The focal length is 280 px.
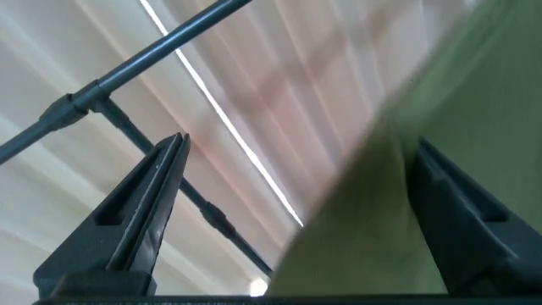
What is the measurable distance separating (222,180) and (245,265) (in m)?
0.382

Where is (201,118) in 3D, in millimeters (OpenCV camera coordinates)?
(-154, -78, 633)

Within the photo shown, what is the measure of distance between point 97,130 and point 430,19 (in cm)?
83.2

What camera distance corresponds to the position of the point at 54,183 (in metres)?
0.613

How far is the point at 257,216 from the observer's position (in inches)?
33.29

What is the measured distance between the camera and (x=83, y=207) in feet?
2.175

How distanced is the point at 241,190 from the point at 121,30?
0.469 meters

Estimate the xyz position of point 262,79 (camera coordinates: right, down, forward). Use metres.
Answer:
(-0.016, -0.169, 0.641)

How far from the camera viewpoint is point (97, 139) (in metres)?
0.589

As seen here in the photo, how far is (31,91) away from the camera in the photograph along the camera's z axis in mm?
516

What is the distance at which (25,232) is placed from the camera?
0.655 metres

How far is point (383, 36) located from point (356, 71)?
0.347 feet

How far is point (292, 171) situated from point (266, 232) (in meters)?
0.241

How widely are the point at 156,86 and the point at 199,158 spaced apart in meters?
0.204

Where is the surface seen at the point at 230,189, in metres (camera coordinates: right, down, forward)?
(-0.107, 0.104, 0.769)

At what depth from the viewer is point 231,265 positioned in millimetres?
918

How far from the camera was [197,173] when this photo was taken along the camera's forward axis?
71.6cm

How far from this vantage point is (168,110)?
606 mm
